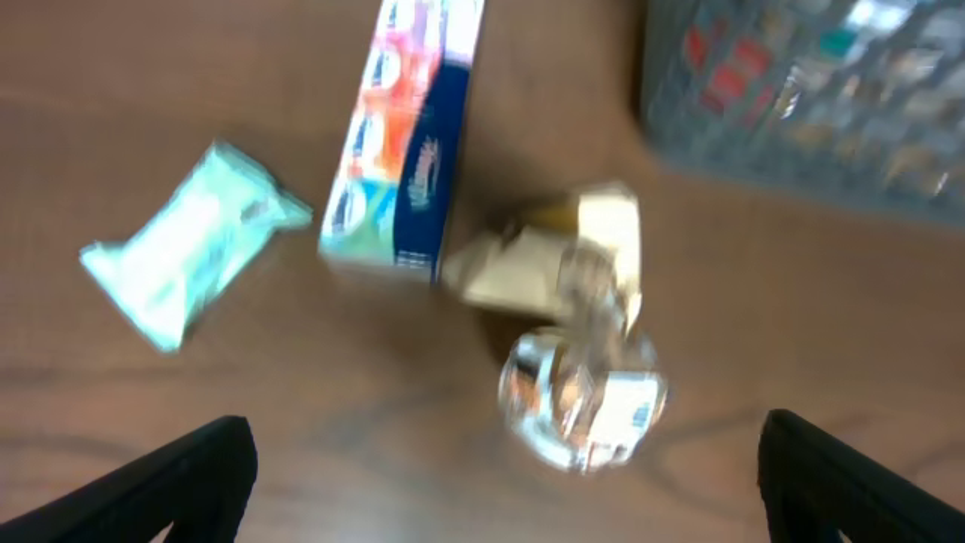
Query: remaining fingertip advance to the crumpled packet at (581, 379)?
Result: 15.0 cm
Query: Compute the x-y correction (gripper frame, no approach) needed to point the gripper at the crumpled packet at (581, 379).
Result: 5.3 cm to the right and 10.3 cm down
